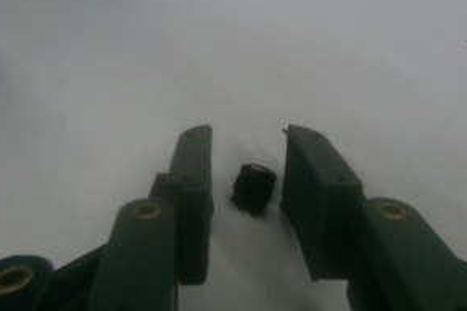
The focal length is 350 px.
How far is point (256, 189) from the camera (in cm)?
10.6
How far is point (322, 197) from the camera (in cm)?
7.1
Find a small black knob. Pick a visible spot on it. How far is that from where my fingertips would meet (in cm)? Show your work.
Where the fingertips would meet: pixel (245, 157), depth ≈ 11.2 cm
Small black knob: pixel (256, 186), depth ≈ 10.6 cm
Ahead = object depth - fingertip depth = 10.6 - 11.2 = -0.6 cm
Right of the fingertips ≈ 0.3 cm
Down from the fingertips ≈ 0.8 cm
Straight-line distance = √(ahead² + right² + down²) = √((-0.6)² + 0.3² + 0.8²) = 1.0 cm
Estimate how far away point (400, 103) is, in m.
0.127
